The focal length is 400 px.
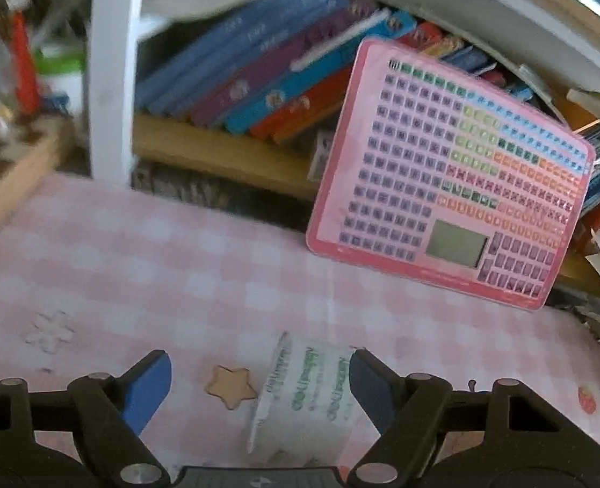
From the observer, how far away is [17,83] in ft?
1.089

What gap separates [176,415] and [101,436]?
0.201m

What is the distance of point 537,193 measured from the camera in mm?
393

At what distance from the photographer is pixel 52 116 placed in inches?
14.78

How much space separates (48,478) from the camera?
4.5 centimetres

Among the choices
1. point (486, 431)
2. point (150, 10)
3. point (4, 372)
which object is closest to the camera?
point (486, 431)

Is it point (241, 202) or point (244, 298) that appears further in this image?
point (241, 202)

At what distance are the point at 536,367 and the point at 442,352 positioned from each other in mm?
135

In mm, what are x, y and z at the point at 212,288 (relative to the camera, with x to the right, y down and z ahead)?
(-73, 37, 328)

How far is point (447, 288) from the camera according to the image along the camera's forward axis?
41.8 cm

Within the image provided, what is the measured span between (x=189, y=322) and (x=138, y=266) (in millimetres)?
70

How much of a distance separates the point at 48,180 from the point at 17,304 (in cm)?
16.7

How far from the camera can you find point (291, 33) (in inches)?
14.62

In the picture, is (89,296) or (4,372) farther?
(89,296)

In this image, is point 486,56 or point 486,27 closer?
point 486,56

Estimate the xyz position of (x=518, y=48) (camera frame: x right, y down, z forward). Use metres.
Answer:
(0.321, -0.281, 0.466)

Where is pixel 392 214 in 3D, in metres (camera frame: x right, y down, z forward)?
(0.092, -0.030, 0.389)

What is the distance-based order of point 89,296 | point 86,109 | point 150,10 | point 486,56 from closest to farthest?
1. point 89,296
2. point 150,10
3. point 486,56
4. point 86,109

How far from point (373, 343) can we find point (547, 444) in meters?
0.280

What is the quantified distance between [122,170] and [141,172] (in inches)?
1.37

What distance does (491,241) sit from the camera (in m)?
0.405

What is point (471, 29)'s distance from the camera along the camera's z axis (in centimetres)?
46.5

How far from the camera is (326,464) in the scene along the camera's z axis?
7.54 inches
